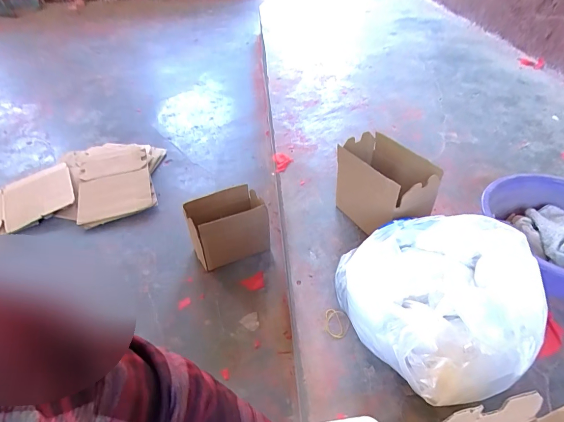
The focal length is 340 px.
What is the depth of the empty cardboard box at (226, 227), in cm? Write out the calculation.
Endpoints: (191, 239), (268, 213)
Real size ≈ 22.8 cm
Apparent size = sqrt((268 - 191)^2 + (239 - 213)^2) = 81 px
Distance from the camera = focal length * real size / apparent size = 340 * 22.8 / 81 = 95.7 cm
